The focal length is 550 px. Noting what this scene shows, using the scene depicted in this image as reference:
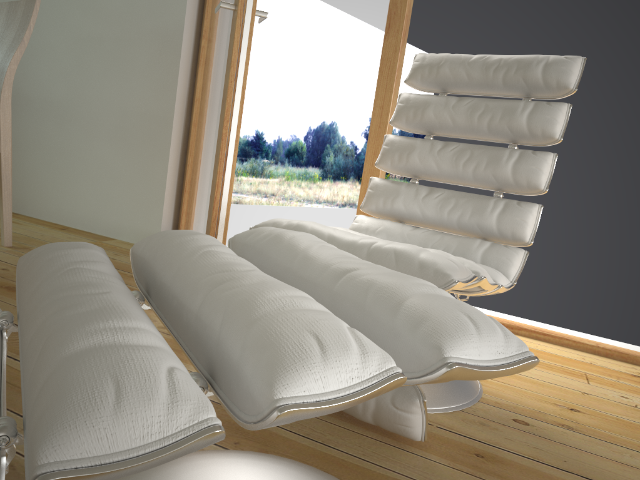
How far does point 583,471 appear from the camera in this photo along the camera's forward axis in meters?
1.16

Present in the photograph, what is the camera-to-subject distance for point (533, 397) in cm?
152

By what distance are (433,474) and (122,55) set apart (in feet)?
7.98

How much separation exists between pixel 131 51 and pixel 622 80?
2.15m

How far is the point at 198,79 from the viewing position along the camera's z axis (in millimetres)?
2606

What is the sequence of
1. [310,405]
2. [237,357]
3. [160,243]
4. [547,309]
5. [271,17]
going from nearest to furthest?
[310,405] → [237,357] → [160,243] → [547,309] → [271,17]

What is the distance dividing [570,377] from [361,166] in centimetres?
2376

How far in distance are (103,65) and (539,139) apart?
2153mm

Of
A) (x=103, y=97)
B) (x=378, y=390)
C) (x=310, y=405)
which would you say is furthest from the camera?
(x=103, y=97)

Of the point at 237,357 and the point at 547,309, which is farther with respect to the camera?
the point at 547,309

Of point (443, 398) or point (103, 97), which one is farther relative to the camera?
point (103, 97)

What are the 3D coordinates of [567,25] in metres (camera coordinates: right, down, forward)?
(0.90, -0.78, 2.00)

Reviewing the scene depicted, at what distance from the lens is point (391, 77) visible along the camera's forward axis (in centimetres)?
227

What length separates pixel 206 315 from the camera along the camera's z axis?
567 millimetres

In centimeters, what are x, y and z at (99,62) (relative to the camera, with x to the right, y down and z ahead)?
(-111, -89, 277)

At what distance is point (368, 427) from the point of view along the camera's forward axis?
121 centimetres

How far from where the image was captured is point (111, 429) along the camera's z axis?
37cm

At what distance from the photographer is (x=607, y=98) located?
1964 millimetres

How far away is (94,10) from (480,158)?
2.16 meters

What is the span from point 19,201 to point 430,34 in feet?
7.81

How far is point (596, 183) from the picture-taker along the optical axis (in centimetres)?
200

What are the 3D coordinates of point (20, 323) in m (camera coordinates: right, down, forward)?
(-0.33, 0.09, 0.62)

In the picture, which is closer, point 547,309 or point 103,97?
point 547,309
